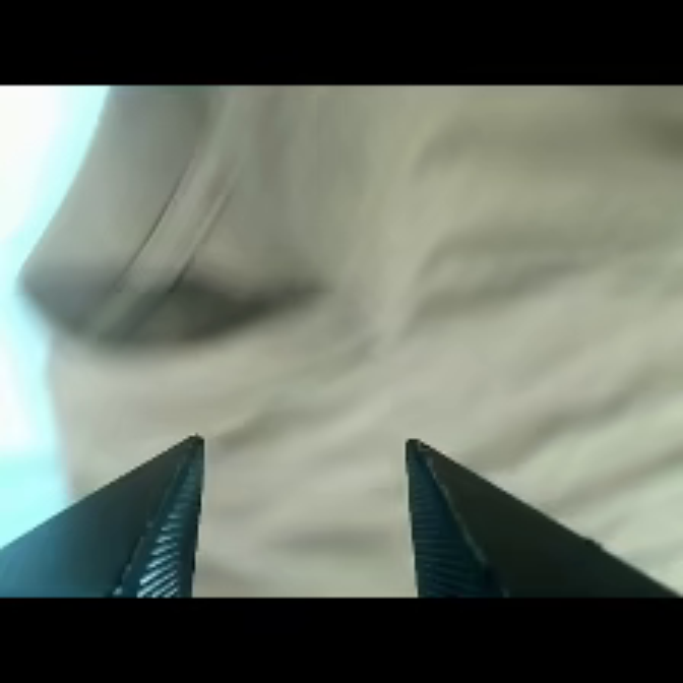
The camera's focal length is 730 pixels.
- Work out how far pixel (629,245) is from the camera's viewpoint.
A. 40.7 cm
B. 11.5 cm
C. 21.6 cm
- C. 21.6 cm
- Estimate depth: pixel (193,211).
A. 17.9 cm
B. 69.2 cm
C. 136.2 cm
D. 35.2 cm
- A. 17.9 cm
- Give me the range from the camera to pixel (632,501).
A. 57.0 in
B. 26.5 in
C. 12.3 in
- C. 12.3 in
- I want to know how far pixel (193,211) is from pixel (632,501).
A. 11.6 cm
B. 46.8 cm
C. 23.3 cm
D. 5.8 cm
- C. 23.3 cm
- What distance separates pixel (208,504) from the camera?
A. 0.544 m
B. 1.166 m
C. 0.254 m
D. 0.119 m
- C. 0.254 m
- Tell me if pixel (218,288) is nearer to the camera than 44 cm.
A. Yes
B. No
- A. Yes
